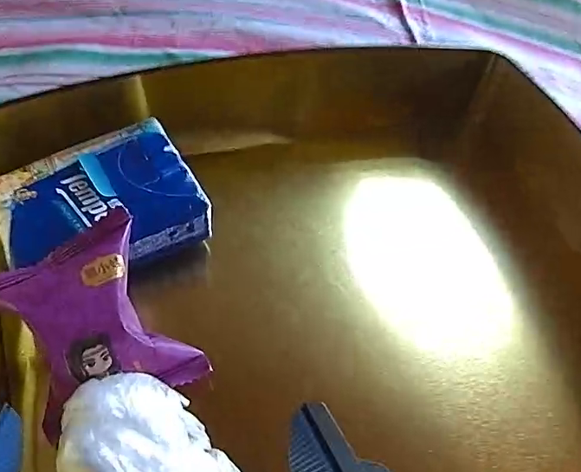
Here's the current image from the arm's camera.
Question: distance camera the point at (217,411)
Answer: 17.6cm

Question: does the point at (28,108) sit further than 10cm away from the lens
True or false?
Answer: True

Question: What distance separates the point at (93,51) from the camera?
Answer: 29.5cm

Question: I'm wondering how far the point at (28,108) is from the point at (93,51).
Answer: 12.2cm

